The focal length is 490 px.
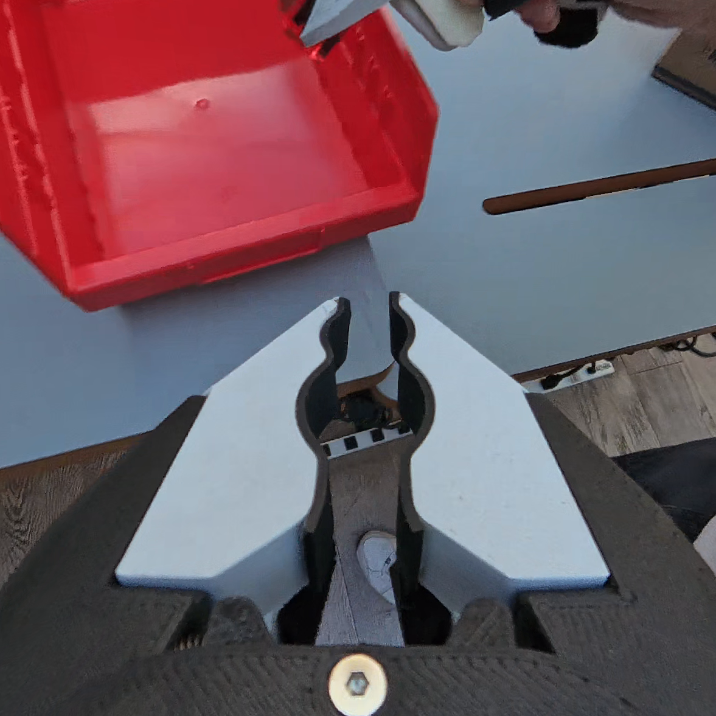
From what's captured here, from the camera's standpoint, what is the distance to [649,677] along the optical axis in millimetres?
54

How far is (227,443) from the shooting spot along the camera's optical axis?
0.086m

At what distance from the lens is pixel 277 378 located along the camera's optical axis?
0.100 metres

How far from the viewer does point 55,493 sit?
107.9 cm

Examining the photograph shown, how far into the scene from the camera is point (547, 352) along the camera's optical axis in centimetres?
43.0

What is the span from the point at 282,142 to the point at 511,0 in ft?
0.646

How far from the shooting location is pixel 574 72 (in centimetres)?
54.0

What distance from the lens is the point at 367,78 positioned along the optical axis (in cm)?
29.9

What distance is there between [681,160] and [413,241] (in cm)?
31.6

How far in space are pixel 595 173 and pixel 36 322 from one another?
1.680 feet

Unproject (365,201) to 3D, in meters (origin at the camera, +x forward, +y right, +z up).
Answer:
(0.284, 0.005, 0.092)

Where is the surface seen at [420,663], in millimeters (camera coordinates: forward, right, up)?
(53, 7, -32)

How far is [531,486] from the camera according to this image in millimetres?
76

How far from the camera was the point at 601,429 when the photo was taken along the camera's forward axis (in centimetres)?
120.3

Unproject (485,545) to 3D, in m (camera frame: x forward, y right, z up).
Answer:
(0.068, 0.018, -0.026)

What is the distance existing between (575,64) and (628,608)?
0.645 metres
